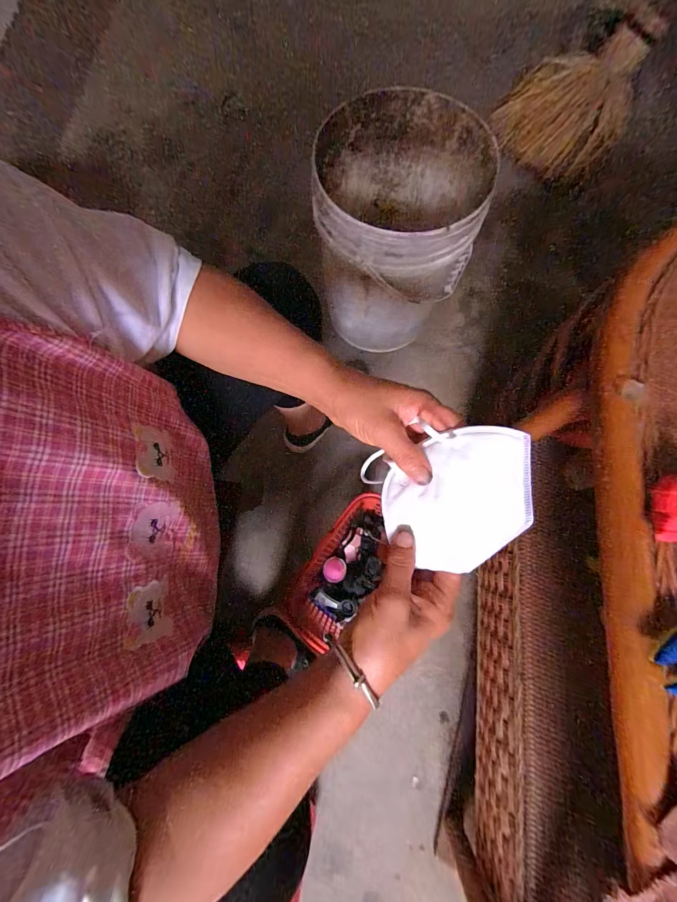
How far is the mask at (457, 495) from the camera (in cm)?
28.0
